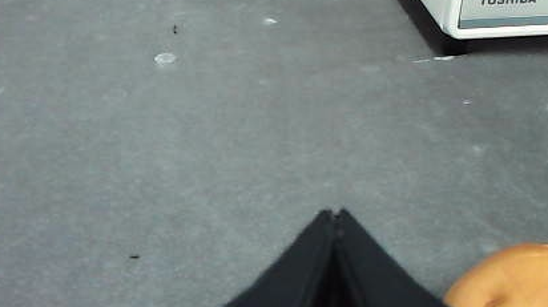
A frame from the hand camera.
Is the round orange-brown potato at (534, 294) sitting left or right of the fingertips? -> right
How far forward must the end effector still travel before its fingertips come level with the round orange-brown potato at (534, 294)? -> 2.2 in
